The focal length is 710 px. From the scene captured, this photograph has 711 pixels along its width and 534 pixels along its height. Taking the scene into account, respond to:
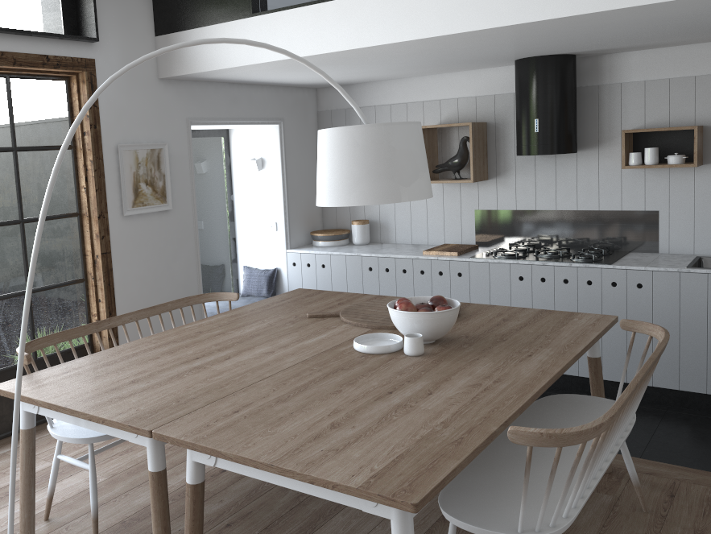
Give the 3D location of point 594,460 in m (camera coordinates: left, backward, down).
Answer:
(-0.71, -2.21, 0.57)

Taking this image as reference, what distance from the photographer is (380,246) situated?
6.06 metres

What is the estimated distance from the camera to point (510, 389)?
2.51 meters

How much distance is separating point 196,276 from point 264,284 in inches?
40.7

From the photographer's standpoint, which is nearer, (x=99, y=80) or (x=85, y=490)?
(x=85, y=490)

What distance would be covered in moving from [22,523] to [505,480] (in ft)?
6.20

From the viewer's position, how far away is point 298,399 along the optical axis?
248 cm

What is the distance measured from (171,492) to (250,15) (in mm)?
2783

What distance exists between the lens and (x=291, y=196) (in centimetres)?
617

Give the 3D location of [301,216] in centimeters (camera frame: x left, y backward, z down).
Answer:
(48, -630, -45)

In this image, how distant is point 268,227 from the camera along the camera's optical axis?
20.4 ft

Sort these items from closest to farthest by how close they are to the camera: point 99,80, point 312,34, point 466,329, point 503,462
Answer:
1. point 503,462
2. point 466,329
3. point 312,34
4. point 99,80

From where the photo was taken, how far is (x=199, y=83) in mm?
5140

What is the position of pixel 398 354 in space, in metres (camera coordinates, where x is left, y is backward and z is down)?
(-0.18, -2.96, 0.36)

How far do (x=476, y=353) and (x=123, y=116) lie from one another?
2.93 m

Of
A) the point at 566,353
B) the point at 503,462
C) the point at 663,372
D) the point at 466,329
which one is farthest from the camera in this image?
the point at 663,372

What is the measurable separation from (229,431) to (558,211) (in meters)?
3.83

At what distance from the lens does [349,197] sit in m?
2.56

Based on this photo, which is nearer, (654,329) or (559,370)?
(559,370)

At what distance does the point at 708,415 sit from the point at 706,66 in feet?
7.31

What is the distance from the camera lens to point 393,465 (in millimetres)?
1958

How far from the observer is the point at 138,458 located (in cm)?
383

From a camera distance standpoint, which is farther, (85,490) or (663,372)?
(663,372)
